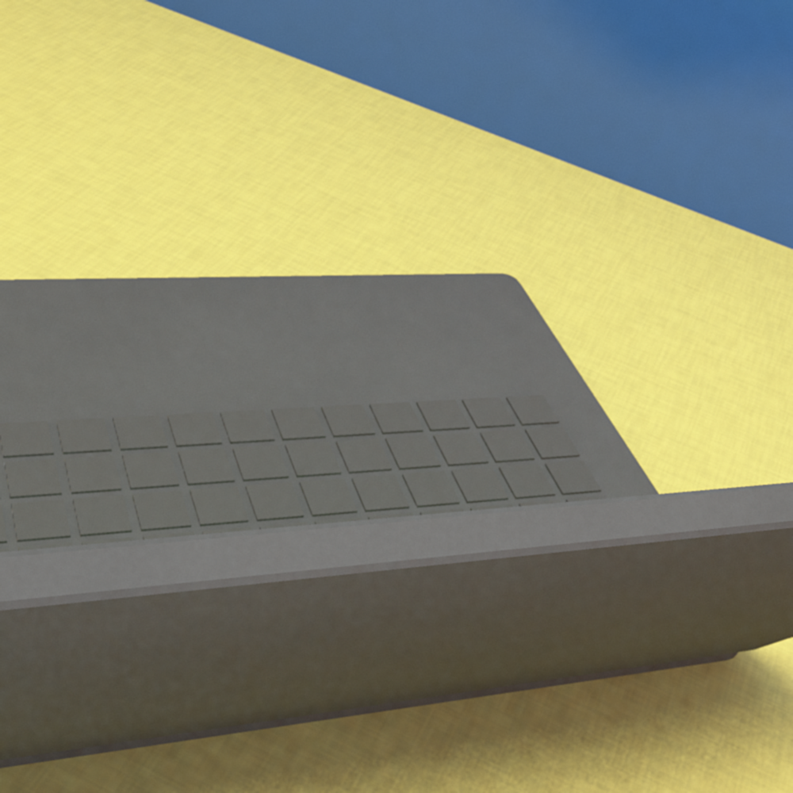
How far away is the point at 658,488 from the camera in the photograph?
508mm

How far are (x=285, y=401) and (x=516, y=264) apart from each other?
0.176m

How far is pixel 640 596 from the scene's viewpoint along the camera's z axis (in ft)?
0.894

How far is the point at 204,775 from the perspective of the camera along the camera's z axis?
367 millimetres

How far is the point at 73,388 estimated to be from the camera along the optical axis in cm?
46.2

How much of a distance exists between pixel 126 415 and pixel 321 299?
0.368 feet

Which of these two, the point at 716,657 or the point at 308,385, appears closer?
the point at 716,657

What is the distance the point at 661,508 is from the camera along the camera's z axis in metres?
0.217

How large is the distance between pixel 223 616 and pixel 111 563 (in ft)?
0.104

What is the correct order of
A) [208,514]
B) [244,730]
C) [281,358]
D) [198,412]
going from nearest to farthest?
1. [244,730]
2. [208,514]
3. [198,412]
4. [281,358]

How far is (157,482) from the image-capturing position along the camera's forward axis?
433 millimetres

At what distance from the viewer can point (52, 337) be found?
482mm

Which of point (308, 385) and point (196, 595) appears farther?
point (308, 385)

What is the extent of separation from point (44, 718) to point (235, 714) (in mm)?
72

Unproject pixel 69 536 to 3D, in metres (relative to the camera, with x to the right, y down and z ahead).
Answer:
(-0.101, 0.043, 0.408)

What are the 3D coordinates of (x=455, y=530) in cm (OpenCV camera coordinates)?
(0.9, 2.1, 20.3)

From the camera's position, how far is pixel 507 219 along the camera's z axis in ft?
2.118
